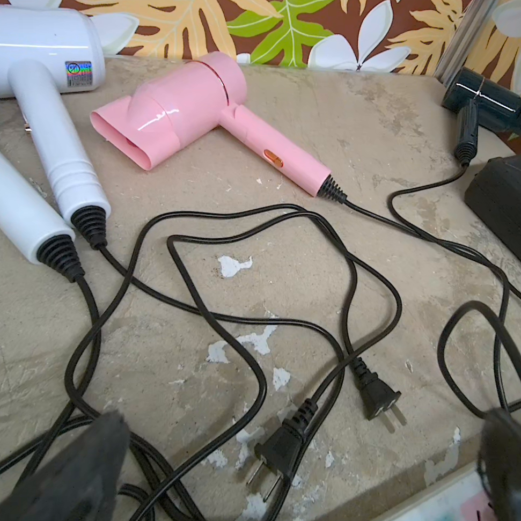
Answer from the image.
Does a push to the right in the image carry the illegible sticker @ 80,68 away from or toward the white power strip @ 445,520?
toward
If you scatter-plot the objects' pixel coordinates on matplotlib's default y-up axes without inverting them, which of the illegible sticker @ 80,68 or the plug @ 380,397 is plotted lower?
the illegible sticker
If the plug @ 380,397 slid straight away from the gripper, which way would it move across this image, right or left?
right
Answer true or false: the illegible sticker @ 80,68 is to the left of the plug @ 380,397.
true
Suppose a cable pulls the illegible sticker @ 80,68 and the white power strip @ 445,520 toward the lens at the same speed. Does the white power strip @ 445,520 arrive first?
yes
